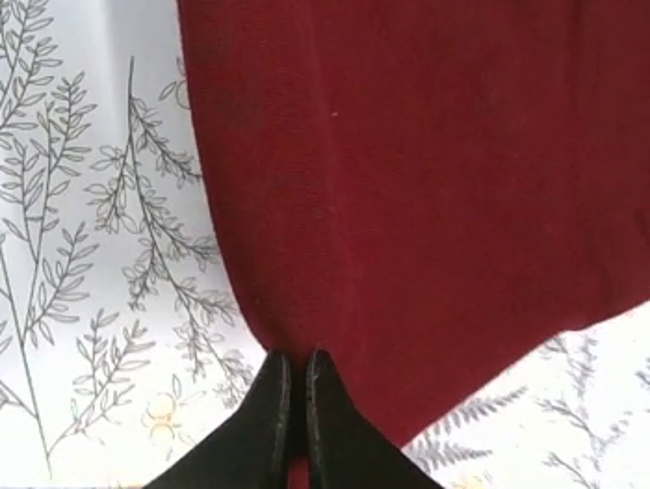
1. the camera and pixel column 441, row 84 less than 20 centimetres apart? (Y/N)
N
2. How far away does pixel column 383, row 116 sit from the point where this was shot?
I'd say 23.5 centimetres.
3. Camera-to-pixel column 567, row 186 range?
I'd estimate 27.1 centimetres.
